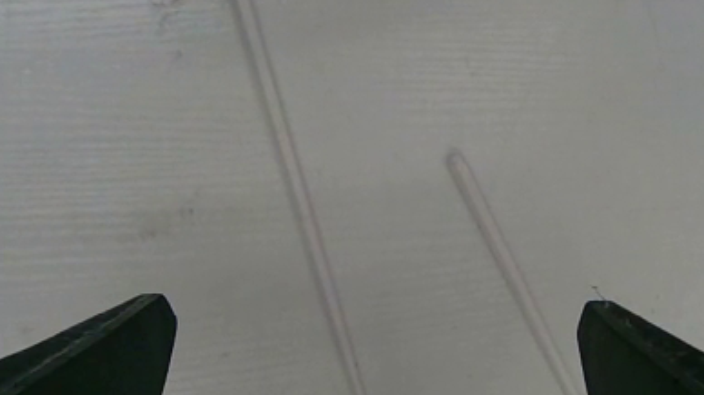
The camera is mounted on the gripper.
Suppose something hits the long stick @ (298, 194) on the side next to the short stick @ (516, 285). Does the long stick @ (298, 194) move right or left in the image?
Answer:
left
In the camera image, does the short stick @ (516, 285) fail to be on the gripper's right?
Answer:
no
